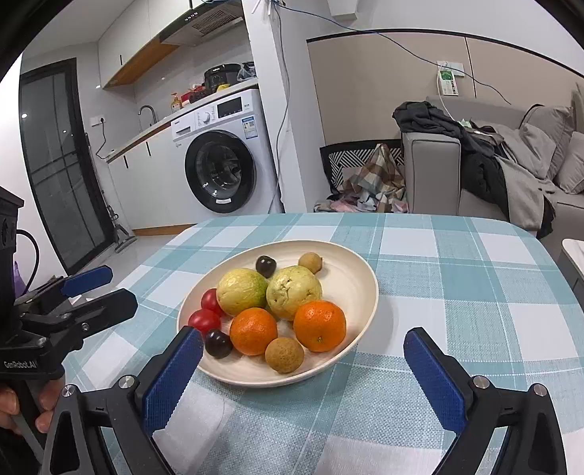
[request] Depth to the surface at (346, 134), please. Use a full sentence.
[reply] The estimated depth of the surface at (346, 134) from the camera is 1486mm.
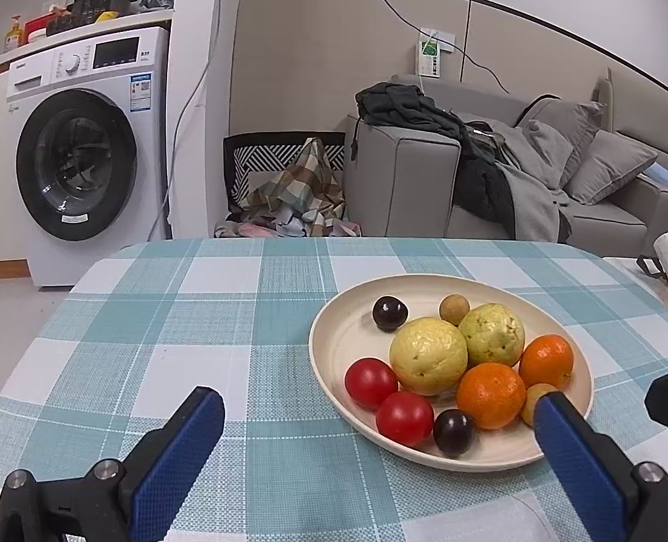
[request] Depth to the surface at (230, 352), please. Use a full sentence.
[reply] The estimated depth of the surface at (230, 352) from the camera is 258mm.
